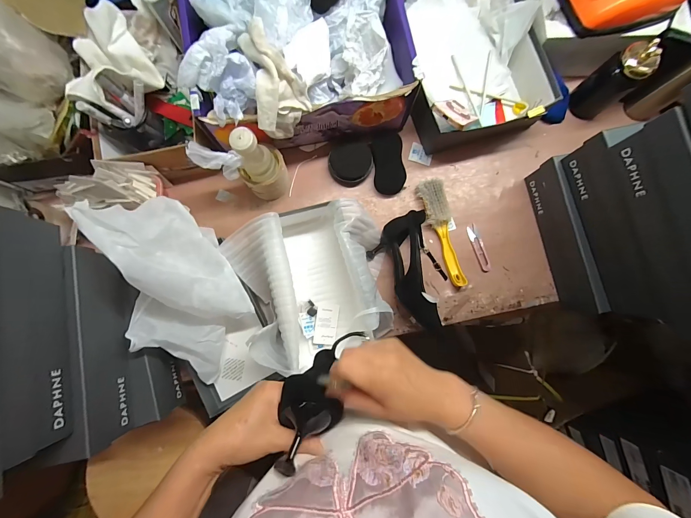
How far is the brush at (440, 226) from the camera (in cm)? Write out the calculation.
Opposite edges: (426, 179), (462, 287)
True span parallel to the image plane ≈ 23.5 cm
Apparent span = √((462 - 426)² + (287 - 179)²) = 114 px
Focal length ≈ 300 px
Distance from the camera = focal length × true span / apparent span = 300 × 23.5 / 114 = 61.8 cm
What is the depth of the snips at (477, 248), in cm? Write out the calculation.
Opposite edges: (470, 225), (487, 272)
True span parallel to the image plane ≈ 10.6 cm
Apparent span = √((487 - 470)² + (272 - 225)²) = 50 px
Distance from the camera = focal length × true span / apparent span = 300 × 10.6 / 50 = 63.6 cm
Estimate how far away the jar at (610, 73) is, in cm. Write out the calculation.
Opposite edges: (569, 112), (660, 41)
True span parallel to the image plane ≈ 23.0 cm
Apparent span = √((660 - 569)² + (112 - 41)²) = 115 px
Distance from the camera = focal length × true span / apparent span = 300 × 23.0 / 115 = 60.0 cm
